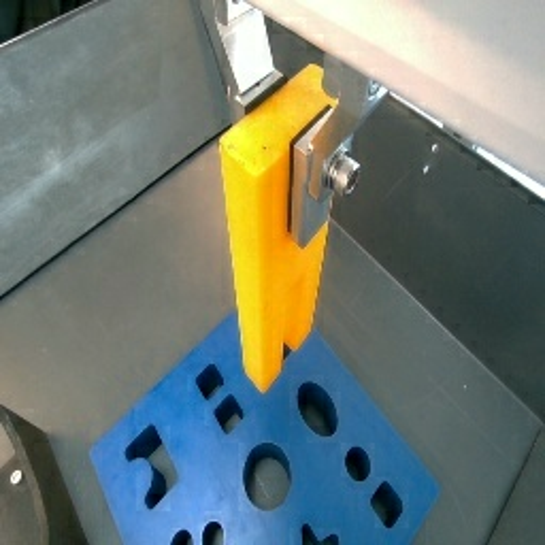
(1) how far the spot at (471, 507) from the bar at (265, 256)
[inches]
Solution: Around 12.9 in.
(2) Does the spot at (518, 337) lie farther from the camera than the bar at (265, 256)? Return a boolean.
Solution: True
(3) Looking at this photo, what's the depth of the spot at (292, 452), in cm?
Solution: The spot at (292, 452) sits about 30.5 cm away.
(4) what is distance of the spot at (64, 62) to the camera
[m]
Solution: Close to 0.466 m.
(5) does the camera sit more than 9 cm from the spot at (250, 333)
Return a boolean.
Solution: True
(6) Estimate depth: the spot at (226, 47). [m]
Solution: Approximately 0.113 m.
